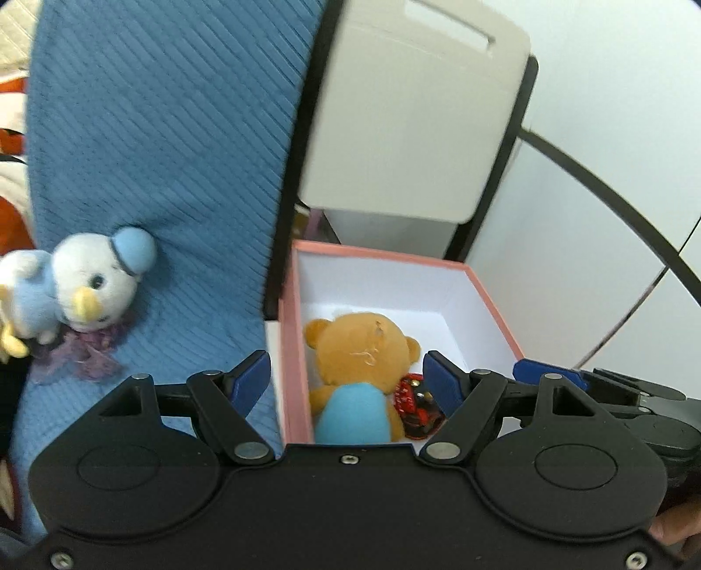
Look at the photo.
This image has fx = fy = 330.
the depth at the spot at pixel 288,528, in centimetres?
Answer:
4.2
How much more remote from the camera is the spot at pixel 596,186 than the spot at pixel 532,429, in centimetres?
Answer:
33.7
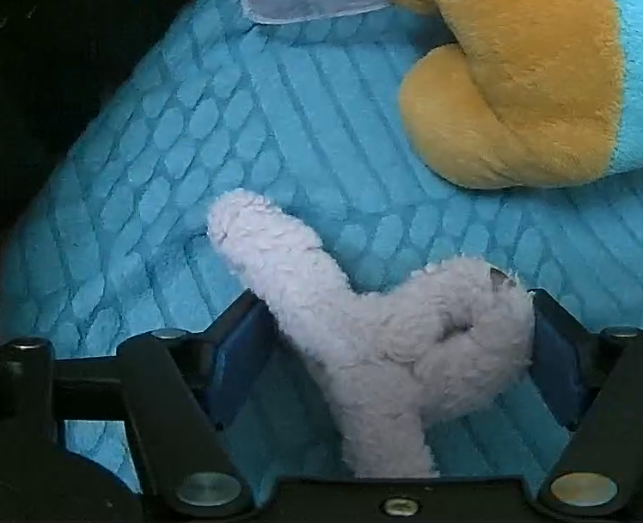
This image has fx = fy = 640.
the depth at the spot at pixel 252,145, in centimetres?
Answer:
20.0
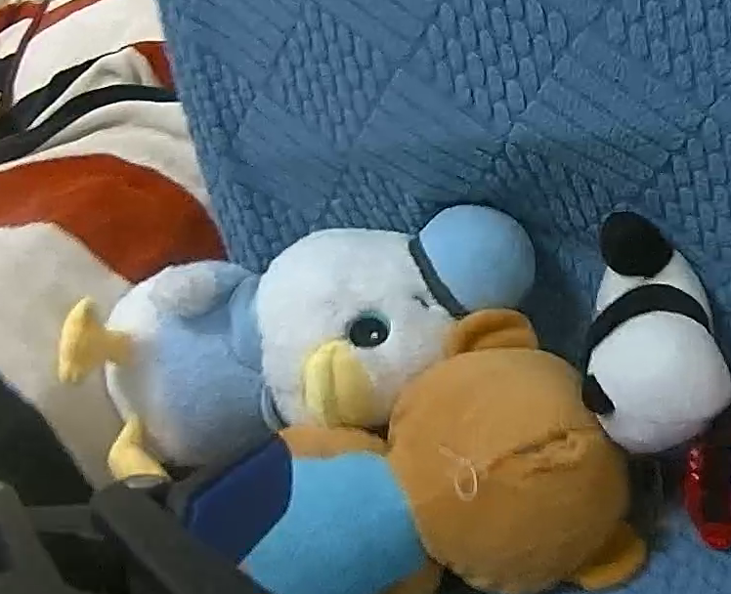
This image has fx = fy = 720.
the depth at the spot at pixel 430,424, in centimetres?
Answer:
31.7
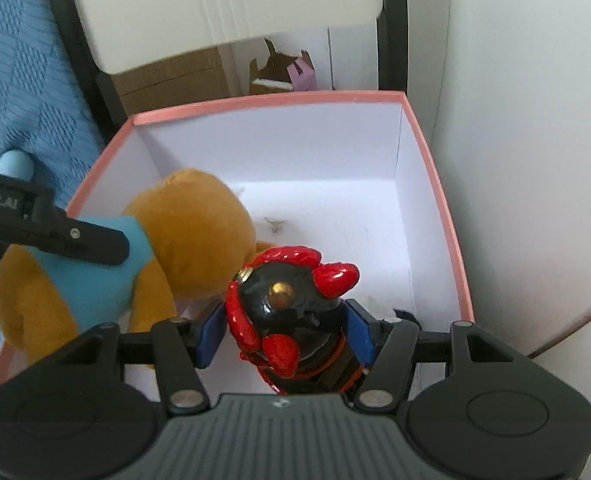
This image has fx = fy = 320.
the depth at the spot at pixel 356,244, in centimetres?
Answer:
31.9
